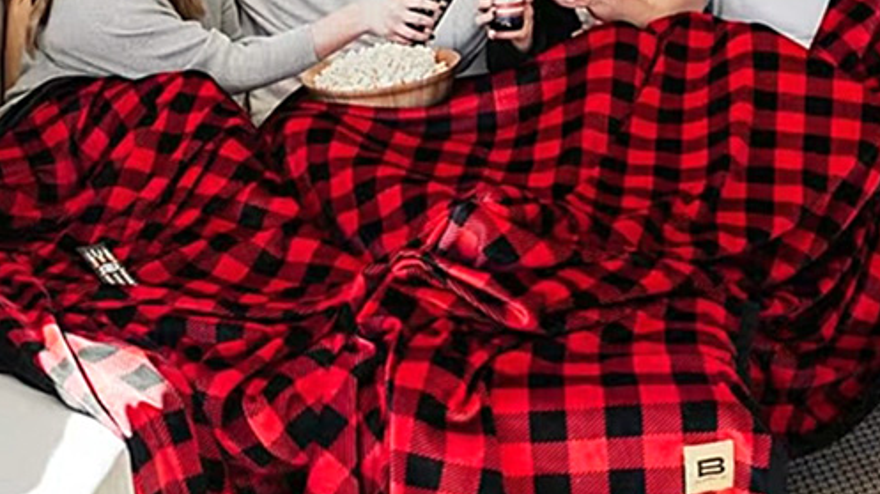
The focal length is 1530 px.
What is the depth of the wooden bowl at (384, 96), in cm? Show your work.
Endpoints: (300, 78), (459, 66)
True size ≈ 24.8 cm
Size in pixels = √((459 - 300)² + (78 - 66)²) = 159 px
Distance = focal length · true size / size in pixels = 1530 · 24.8 / 159 = 238.6 cm
